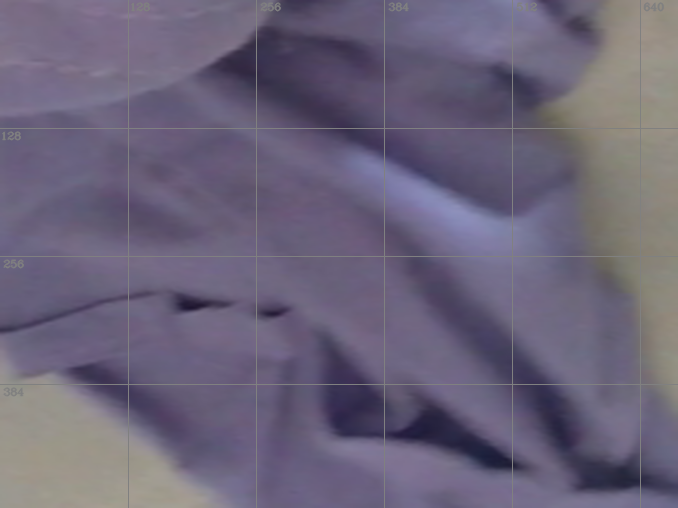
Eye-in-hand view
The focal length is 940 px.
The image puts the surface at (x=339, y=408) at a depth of 336 millimetres.
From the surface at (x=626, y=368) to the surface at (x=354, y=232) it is 105 millimetres.
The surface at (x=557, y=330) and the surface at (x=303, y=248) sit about 84 millimetres from each other.
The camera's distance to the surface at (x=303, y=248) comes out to 306 millimetres.
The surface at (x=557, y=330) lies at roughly 295 millimetres from the camera.
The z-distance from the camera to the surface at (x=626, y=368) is 321 millimetres.
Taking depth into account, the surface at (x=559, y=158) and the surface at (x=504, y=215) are 28 millimetres apart.
